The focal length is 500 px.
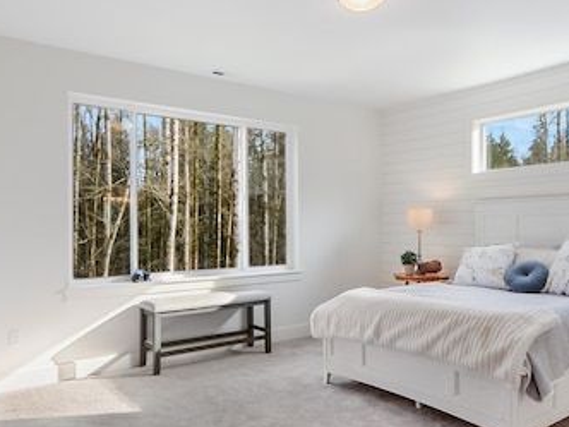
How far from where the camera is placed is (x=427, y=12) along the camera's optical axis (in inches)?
130

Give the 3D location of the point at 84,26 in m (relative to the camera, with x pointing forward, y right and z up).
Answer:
(3.60, -1.39, 1.30)

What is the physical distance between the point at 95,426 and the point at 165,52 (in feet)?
9.17

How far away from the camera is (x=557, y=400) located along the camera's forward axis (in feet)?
9.00

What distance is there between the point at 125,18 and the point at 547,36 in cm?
303

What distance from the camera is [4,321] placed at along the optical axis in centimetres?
375

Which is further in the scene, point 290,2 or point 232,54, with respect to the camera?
point 232,54

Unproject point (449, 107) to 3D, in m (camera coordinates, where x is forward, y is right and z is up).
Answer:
(5.27, 1.76, 1.12)

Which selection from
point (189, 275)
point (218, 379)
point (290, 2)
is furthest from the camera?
point (189, 275)

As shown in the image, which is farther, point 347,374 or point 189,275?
point 189,275

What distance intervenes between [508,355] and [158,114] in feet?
11.6

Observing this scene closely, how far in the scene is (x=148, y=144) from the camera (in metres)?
4.59

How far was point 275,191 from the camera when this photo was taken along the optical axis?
17.8ft

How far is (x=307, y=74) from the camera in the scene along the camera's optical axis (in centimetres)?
468

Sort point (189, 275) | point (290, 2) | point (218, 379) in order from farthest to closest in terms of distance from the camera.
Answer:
point (189, 275) → point (218, 379) → point (290, 2)

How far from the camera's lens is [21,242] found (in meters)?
3.83

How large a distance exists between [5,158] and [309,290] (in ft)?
10.2

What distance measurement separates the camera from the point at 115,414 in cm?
324

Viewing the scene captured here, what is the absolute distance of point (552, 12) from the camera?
3.26 meters

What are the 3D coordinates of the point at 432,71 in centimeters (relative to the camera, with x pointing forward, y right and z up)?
(451, 135, 128)

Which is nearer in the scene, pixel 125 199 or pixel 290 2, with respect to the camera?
pixel 290 2

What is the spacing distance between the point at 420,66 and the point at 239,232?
93.1 inches

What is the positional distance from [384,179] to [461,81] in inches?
62.3
